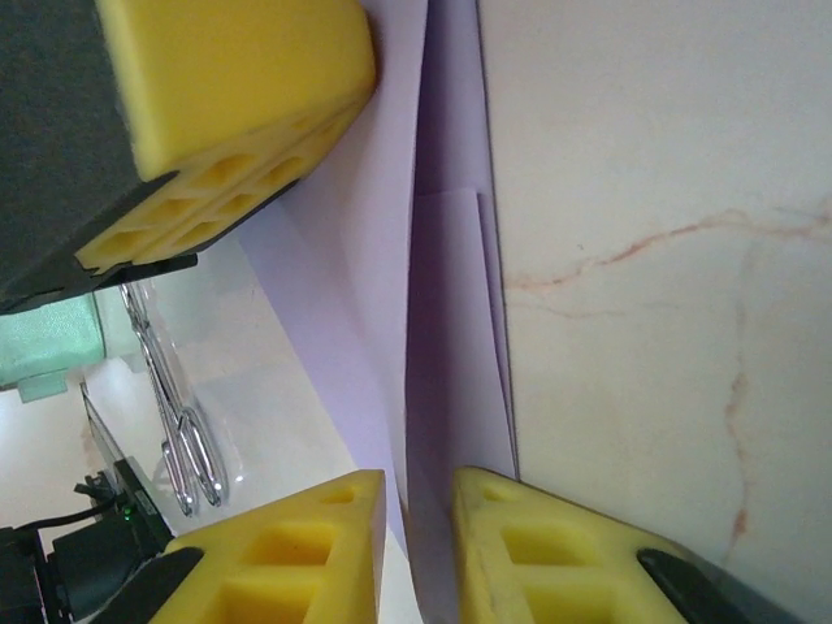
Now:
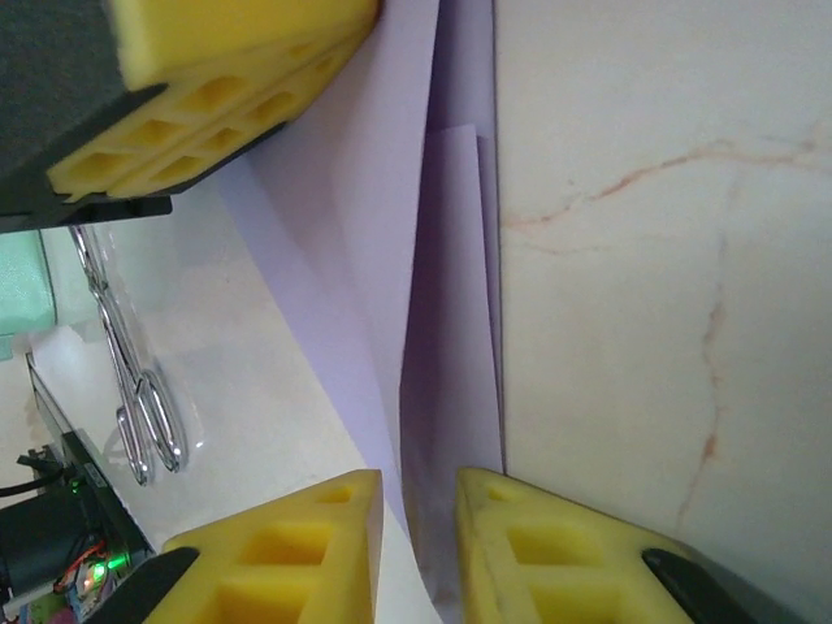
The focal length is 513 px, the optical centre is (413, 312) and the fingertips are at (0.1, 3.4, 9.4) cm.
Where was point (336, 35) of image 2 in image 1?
[335, 106]
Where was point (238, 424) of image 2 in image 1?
[273, 463]
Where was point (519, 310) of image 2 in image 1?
[535, 370]
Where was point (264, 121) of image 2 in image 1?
[276, 182]
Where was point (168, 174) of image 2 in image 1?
[188, 238]
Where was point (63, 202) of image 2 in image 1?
[91, 275]
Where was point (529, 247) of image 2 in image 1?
[542, 309]
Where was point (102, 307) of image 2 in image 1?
[144, 345]
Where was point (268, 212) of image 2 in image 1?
[282, 260]
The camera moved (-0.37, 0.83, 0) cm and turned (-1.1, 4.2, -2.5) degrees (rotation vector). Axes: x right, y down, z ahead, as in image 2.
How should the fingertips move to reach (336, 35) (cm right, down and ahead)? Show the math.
Match in image 1: (335, 106)
Lens distortion: small
Corrected for the turn = (335, 106) rotated by (1.1, -4.2, 2.5) degrees = (305, 87)
Disparity in y = 87 - 35 = 52 px
Pixels from centre = 87 - 312 = -225 px
Depth = (focal length * move down - pixels from centre * move ahead) / disparity = (513 * 0.83 - (-225) * 0) / 52 = (425.79 - 0) / 52 = 425.79 / 52 = 8.2 cm
Right of the camera = (x - centre x) * depth / focal length = (336 - 413) * 8.2 / 513 = -1.2 cm
Down from the camera = (y - centre y) * depth / focal length = (35 - 312) * 8.2 / 513 = -4.4 cm
From the fingertips = (right, down, depth) - fingertips = (-1.2, -4.4, 8.2) - (0.1, 3.4, 9.4) = (-1.3, -7.8, -1.2) cm
If I closed now, would that point be between the fingertips? no
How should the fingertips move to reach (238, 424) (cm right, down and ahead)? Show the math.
Match in image 1: (273, 463)
Lens distortion: small
Corrected for the turn = (273, 463) rotated by (1.1, -4.2, 2.5) degrees = (226, 449)
Disparity in y = 449 - 424 = 25 px
Pixels from centre = 449 - 312 = 137 px
Depth = (focal length * move down - pixels from centre * move ahead) / disparity = (513 * 0.83 - 137 * 0) / 25 = (425.79 - 0) / 25 = 425.79 / 25 = 17.0 cm
Right of the camera = (x - centre x) * depth / focal length = (238 - 413) * 17.0 / 513 = -5.8 cm
Down from the camera = (y - centre y) * depth / focal length = (424 - 312) * 17.0 / 513 = 3.7 cm
From the fingertips = (right, down, depth) - fingertips = (-5.8, 3.7, 17.0) - (0.1, 3.4, 9.4) = (-5.9, 0.3, 7.6) cm
If I closed now, would that point be between the fingertips? no
